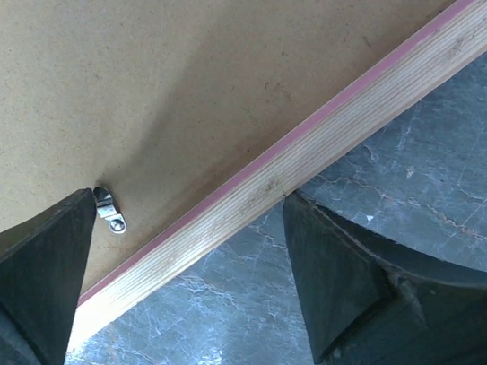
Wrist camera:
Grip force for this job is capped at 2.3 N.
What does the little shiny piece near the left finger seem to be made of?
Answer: It seems to be made of metal.
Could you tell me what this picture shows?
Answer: A gripper's two dark fingers reach over a flat brown board with a pale strip along its edge and a small shiny metal piece attached, all resting on a blue-grey surface.
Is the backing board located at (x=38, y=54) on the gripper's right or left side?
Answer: left
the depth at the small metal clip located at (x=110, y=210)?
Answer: 16.1 centimetres
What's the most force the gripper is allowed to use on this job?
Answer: 2.3 N
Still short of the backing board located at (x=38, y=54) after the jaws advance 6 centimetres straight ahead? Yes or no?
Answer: no
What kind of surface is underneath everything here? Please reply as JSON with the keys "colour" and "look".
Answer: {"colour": "blue-grey", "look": "mottled, with pale veins and scuffs"}
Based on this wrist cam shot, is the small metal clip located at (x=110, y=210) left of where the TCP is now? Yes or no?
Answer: yes
